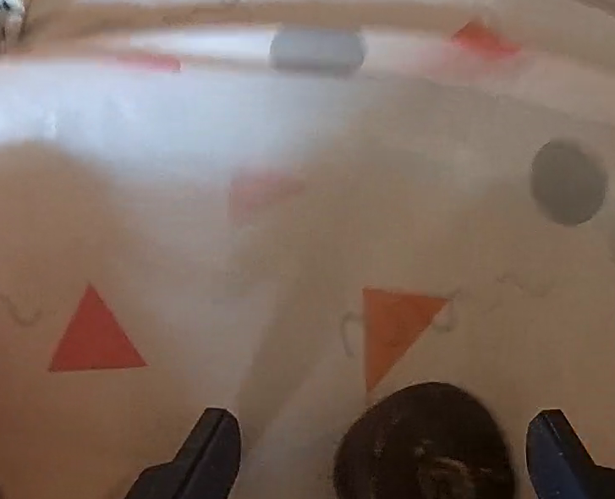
(1) How far from the camera would you say the spot at pixel (274, 273) is?
Solution: 14.6 cm
(2) For this image, determine the depth of the spot at pixel (605, 189).
Solution: 16.4 cm
(3) So which is further, the spot at pixel (427, 386) or the spot at pixel (20, 15)?
Solution: the spot at pixel (20, 15)
(4) Estimate depth: the spot at pixel (301, 246).
Solution: 15.0 cm
(5) distance camera the spot at pixel (317, 386)
Solution: 13.1 cm
(6) Give me the depth of the spot at pixel (588, 359).
Solution: 13.9 cm
(7) How far is the spot at pixel (317, 386) away from the spot at pixel (20, 15)?
Solution: 19.7 cm
